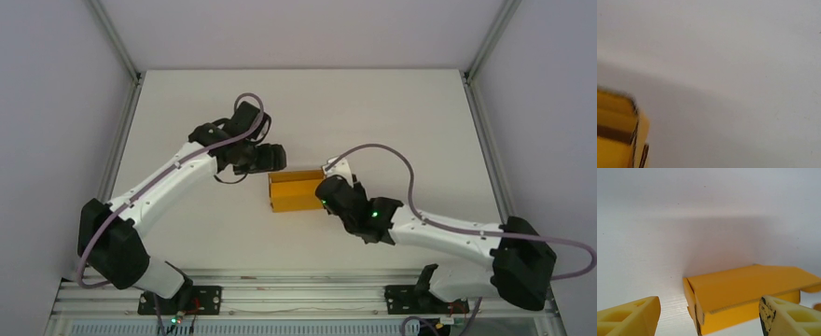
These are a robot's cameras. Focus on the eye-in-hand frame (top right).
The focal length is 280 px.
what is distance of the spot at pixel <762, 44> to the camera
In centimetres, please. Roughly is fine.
31 centimetres

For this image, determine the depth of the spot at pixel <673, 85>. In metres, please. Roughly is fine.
0.26 metres

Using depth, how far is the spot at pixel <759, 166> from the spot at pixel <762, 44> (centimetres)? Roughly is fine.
14 centimetres

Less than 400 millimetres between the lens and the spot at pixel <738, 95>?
yes

